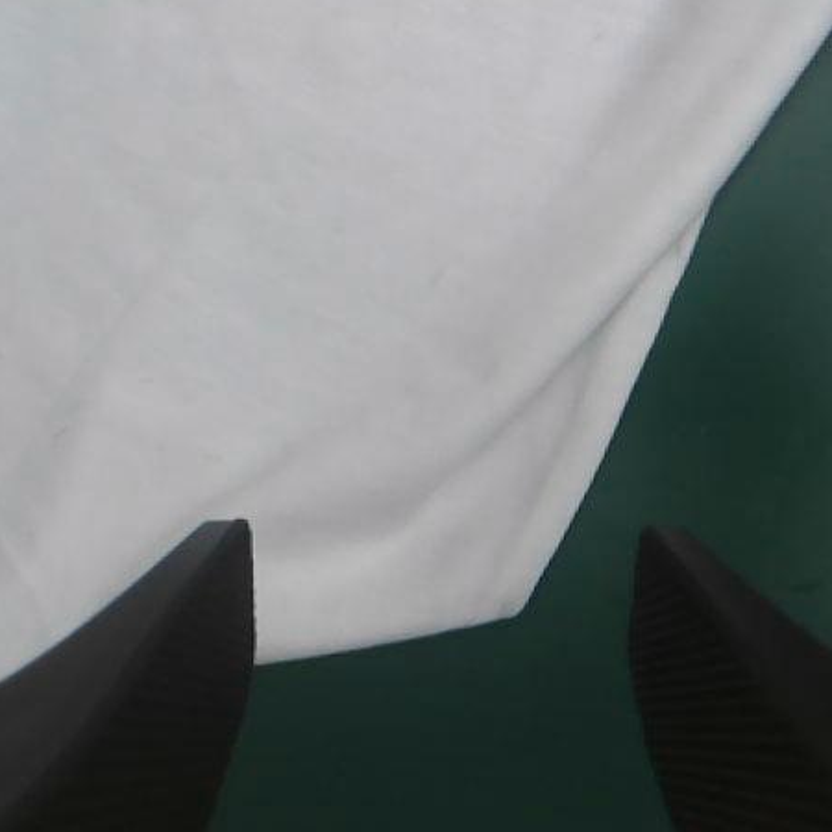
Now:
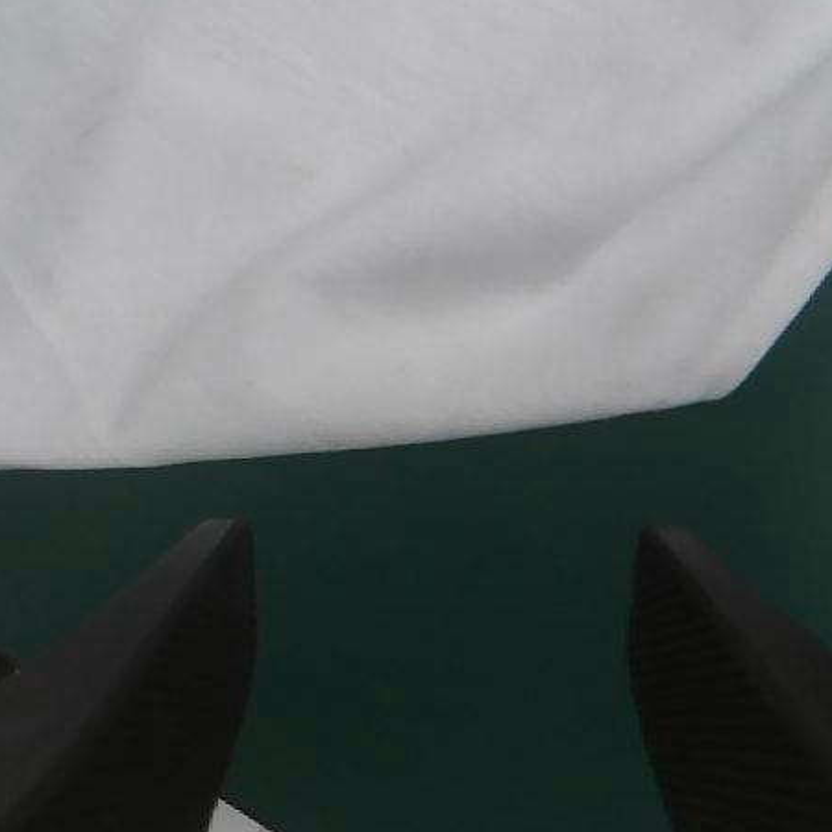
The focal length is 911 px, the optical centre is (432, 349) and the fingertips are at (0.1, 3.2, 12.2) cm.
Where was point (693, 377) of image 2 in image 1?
[488, 601]
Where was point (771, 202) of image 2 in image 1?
[522, 477]
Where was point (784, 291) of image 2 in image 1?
[541, 538]
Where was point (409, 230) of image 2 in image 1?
[286, 498]
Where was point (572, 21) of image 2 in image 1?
[383, 357]
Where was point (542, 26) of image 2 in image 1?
[365, 360]
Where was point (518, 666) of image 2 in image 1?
out of view
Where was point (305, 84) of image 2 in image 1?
[213, 397]
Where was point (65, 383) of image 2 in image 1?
[39, 621]
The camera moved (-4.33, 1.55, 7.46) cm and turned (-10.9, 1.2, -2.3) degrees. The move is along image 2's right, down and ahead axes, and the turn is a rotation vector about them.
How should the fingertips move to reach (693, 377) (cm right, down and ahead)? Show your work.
Match in image 1: (488, 601)
Lens distortion: small
With the camera's turn undone = (488, 601) rotated by (10.9, -1.2, 2.3) degrees = (461, 423)
Shift in x = 461 - 693 = -232 px
Pixels from centre = 461 - 432 = 29 px
Depth = (focal length × move right - pixels from centre × move ahead) / shift = (911 × (-4.33) - 29 × 7.46) / (-232) = (-3944.63 - 216.34) / (-232) = -4160.97 / (-232) = 17.9 cm
Right of the camera = (x - centre x) × depth / focal length = (693 - 432) × 17.9 / 911 = 5.1 cm
Down from the camera = (y - centre y) × depth / focal length = (377 - 349) × 17.9 / 911 = 0.6 cm
From the fingertips = (right, down, depth) - fingertips = (5.1, 0.6, 17.9) - (0.1, 3.2, 12.2) = (5.0, -2.6, 5.7) cm
Would the fingertips close on that exact spot? no
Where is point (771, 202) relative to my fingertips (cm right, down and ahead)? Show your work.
Match in image 1: (522, 477)
Lens distortion: small
With the camera's turn undone = (522, 477) rotated by (10.9, -1.2, 2.3) degrees = (500, 306)
Shift in x = 500 - 771 = -271 px
Pixels from centre = 500 - 432 = 68 px
Depth = (focal length × move right - pixels from centre × move ahead) / shift = (911 × (-4.33) - 68 × 7.46) / (-271) = (-3944.63 - 507.28) / (-271) = -4451.91 / (-271) = 16.4 cm
Right of the camera = (x - centre x) × depth / focal length = (771 - 432) × 16.4 / 911 = 6.1 cm
Down from the camera = (y - centre y) × depth / focal length = (202 - 349) × 16.4 / 911 = -2.6 cm
From the fingertips = (right, down, depth) - fingertips = (6.1, -2.6, 16.4) - (0.1, 3.2, 12.2) = (6.0, -5.8, 4.2) cm
Would the fingertips close on that exact spot? no
